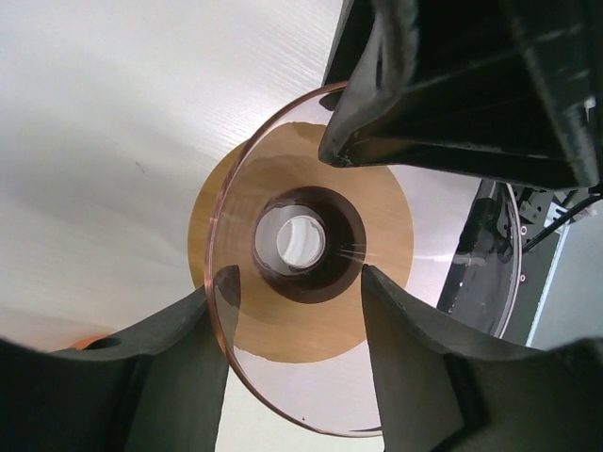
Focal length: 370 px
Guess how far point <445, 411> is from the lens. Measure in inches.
2.5 in

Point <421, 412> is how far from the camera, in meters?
0.076 m

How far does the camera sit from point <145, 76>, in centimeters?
29.0 cm

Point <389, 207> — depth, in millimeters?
197 mm

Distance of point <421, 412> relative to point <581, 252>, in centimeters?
49.8 cm

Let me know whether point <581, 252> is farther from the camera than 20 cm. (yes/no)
yes

